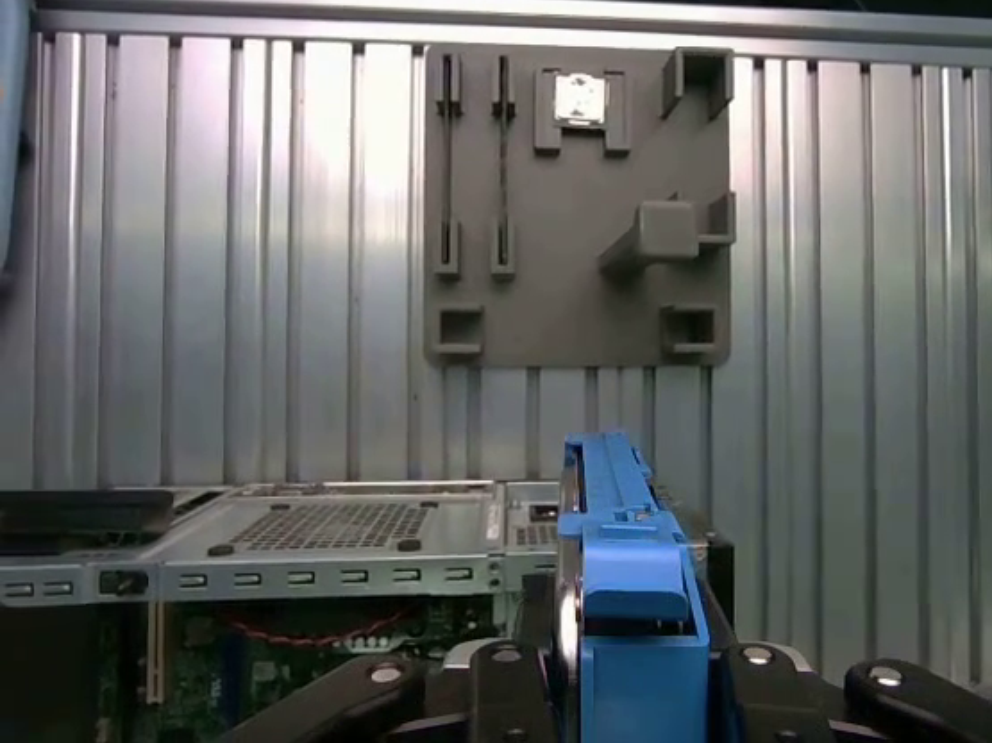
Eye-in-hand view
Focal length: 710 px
<question>I'd like to know the width of the grey moulded fixture plate. [mm]</question>
<answer>201</answer>
